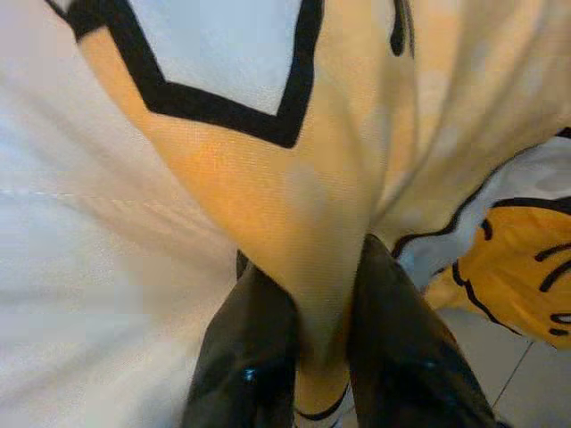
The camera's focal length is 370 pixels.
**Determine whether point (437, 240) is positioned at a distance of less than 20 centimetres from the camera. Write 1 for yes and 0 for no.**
1

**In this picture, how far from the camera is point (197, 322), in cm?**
It's 9.9 centimetres away.

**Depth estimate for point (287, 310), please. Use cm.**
The camera is 6.0 centimetres from point (287, 310).

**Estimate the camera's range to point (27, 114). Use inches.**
Roughly 3.2 inches from the viewpoint.

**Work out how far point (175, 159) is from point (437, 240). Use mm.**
About 110 millimetres apart.

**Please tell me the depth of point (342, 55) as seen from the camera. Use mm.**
Approximately 68 millimetres.

